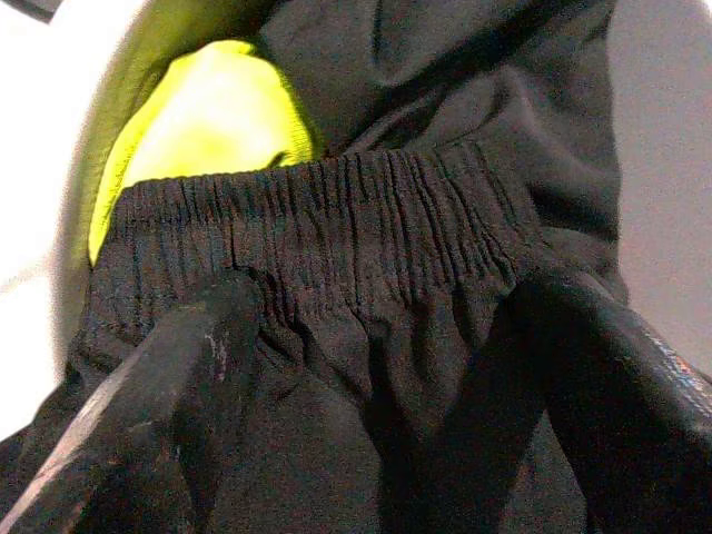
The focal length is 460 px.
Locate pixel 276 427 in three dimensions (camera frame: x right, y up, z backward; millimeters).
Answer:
(-19, -36, -102)

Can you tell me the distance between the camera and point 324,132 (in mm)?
123

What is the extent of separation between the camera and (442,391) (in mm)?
99

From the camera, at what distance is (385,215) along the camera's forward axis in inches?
4.24

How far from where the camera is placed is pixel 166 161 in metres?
0.119

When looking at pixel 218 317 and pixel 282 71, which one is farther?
pixel 282 71

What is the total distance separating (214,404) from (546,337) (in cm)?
6.3

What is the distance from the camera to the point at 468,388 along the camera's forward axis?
9.8 cm

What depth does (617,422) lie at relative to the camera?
6.5 centimetres

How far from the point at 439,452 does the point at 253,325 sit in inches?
1.90

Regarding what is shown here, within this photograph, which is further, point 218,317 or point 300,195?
point 300,195

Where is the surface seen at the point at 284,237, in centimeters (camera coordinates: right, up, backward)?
(-1.8, 0.8, -10.8)

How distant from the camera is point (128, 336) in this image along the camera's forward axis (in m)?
0.099

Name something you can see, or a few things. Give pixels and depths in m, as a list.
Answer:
- yellow-green garment (217, 117): 0.119 m

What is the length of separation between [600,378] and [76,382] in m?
0.102

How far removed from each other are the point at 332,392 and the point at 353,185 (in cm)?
4.9

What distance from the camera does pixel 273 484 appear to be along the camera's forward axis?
98mm
